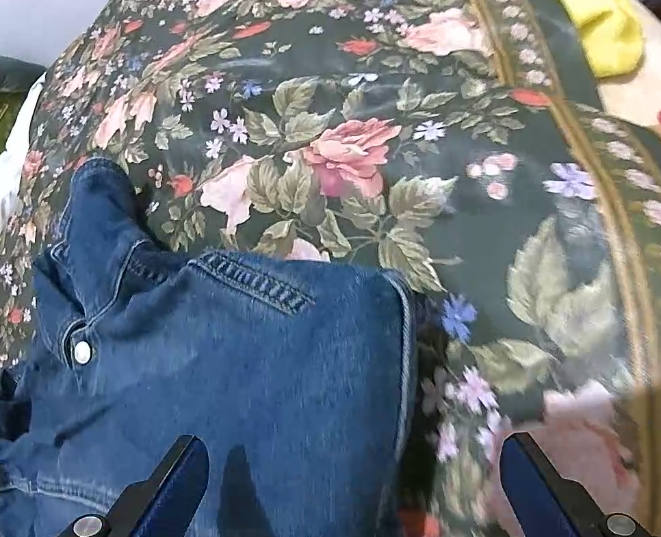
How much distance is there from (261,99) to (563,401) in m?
0.22

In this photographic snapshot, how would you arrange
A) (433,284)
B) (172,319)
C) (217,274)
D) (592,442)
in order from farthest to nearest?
(172,319)
(217,274)
(433,284)
(592,442)

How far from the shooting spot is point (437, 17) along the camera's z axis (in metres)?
0.25

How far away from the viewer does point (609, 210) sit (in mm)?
123

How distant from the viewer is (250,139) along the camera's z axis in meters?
0.23

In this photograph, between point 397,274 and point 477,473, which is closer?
point 477,473

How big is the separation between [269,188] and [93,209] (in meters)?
0.12

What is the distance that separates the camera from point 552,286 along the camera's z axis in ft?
0.42

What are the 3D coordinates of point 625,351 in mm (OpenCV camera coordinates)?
(94, 24, 108)

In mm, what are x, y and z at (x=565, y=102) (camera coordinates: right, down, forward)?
(108, -82, 165)

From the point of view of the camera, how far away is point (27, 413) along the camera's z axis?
0.31 metres

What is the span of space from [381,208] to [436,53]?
0.427 ft

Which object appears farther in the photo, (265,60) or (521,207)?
(265,60)

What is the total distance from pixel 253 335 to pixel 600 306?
134 millimetres

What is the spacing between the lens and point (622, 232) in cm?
11.9

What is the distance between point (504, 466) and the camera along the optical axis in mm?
103

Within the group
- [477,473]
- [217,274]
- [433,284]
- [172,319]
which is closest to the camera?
[477,473]

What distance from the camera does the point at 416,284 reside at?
0.16m

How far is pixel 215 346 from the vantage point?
18.7 centimetres

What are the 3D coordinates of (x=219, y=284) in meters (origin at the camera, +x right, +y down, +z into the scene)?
(-0.051, 0.007, 0.190)

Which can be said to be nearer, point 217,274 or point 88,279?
point 217,274

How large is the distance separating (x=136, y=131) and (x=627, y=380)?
0.32 metres

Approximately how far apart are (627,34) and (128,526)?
367mm
